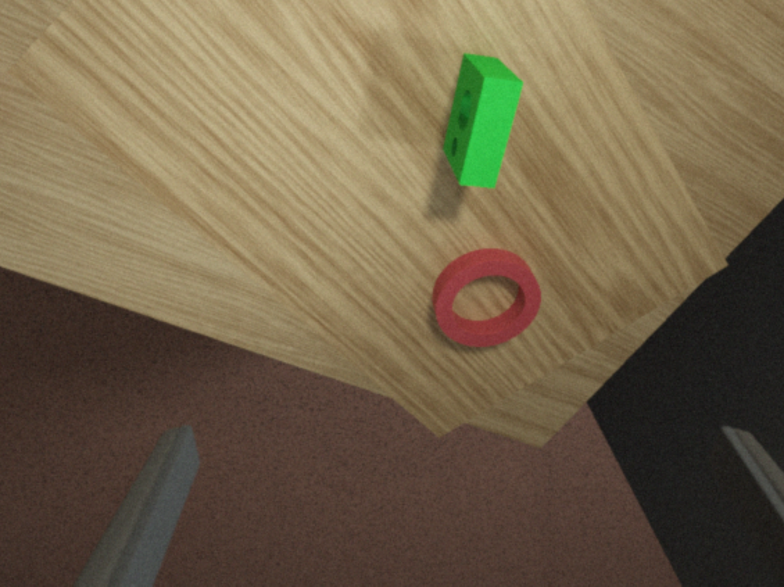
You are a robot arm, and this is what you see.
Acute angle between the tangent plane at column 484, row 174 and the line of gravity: 90 deg
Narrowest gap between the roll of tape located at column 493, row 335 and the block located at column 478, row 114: 104 mm
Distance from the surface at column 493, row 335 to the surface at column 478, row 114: 267 mm
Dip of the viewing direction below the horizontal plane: 54 deg
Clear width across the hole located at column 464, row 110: 32 mm
